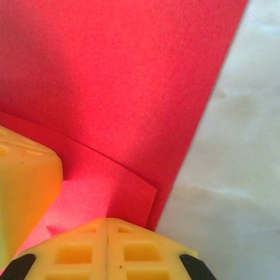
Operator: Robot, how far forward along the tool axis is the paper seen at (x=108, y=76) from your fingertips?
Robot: 0.9 cm
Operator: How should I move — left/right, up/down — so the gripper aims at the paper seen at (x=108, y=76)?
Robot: left: 0.1 cm, up: 5.9 cm
